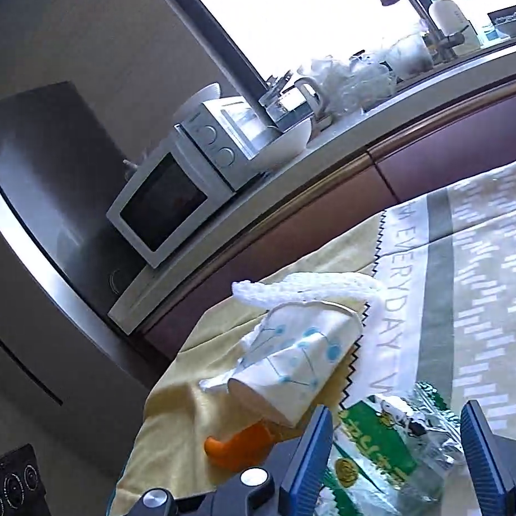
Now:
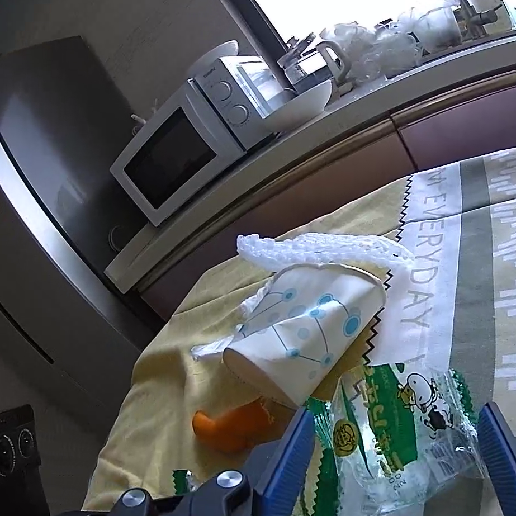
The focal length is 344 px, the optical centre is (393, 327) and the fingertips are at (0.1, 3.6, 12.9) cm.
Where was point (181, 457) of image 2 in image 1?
[195, 480]
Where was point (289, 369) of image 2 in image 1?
[283, 393]
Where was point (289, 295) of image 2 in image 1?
[280, 330]
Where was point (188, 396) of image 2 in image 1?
[198, 425]
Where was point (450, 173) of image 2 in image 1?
[419, 206]
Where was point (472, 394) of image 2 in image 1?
[444, 400]
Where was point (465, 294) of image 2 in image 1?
[429, 318]
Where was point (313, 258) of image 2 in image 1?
[298, 297]
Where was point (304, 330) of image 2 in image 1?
[294, 359]
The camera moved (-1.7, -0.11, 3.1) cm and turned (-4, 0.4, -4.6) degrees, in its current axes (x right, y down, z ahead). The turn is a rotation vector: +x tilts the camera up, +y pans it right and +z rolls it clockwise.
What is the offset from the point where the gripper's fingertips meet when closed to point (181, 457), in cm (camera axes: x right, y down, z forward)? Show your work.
In image 1: (195, 480)
Lens distortion: too large to triangulate
Depth ≈ 20.5 cm
Right of the camera ≈ -15.7 cm
Down from the camera ≈ 9.6 cm
From the fingertips = (right, down, depth) − fingertips = (-15.7, 9.6, 20.5) − (0.1, 3.6, 12.9) = (-15.8, 6.0, 7.6) cm
Between the fingers? no
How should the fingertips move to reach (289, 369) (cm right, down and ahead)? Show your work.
In image 1: (283, 393)
Lens distortion: too large to triangulate
Depth ≈ 16.1 cm
Right of the camera ≈ -5.1 cm
Down from the camera ≈ 2.0 cm
From the fingertips = (right, down, depth) − fingertips = (-5.1, 2.0, 16.1) − (0.1, 3.6, 12.9) = (-5.2, -1.6, 3.2) cm
Between the fingers? no
